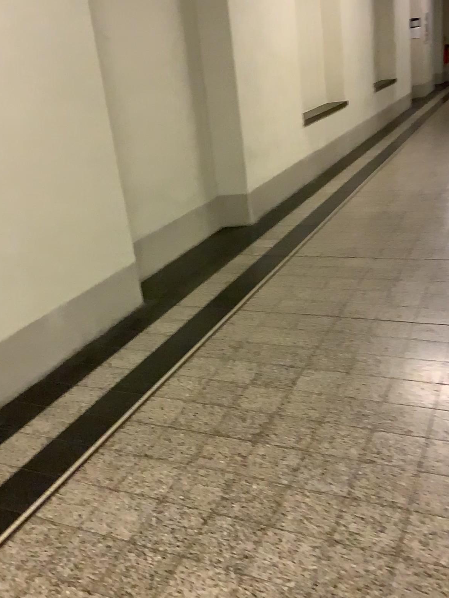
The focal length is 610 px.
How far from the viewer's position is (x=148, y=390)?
9.44 feet

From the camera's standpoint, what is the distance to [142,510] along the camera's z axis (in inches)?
82.9

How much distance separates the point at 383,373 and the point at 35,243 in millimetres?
1803

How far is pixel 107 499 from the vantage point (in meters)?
2.18

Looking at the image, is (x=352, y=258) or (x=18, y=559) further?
(x=352, y=258)

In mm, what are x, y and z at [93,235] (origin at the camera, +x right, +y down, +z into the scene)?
(-756, -367, 3511)

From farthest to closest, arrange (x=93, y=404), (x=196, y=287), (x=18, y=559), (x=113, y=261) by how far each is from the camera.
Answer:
(x=196, y=287), (x=113, y=261), (x=93, y=404), (x=18, y=559)

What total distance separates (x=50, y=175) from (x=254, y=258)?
1.80 meters

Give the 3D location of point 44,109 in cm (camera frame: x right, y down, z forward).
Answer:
(-91, -96, 306)

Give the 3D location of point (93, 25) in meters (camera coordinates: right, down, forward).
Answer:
(-0.81, -1.69, 3.70)

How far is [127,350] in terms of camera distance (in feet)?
10.9

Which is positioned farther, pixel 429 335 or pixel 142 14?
pixel 142 14

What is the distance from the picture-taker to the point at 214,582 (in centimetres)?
179

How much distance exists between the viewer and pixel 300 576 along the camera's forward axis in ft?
5.85

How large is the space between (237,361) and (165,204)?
2.05m

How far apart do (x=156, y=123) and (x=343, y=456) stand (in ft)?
10.2

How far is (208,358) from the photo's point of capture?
3119mm

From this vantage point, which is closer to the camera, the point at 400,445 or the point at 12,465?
the point at 400,445

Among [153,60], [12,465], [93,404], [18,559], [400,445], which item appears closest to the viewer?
[18,559]

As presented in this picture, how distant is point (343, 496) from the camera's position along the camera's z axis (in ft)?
6.78

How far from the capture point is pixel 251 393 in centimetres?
276

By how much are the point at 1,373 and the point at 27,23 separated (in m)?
1.69

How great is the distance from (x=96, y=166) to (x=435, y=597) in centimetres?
274
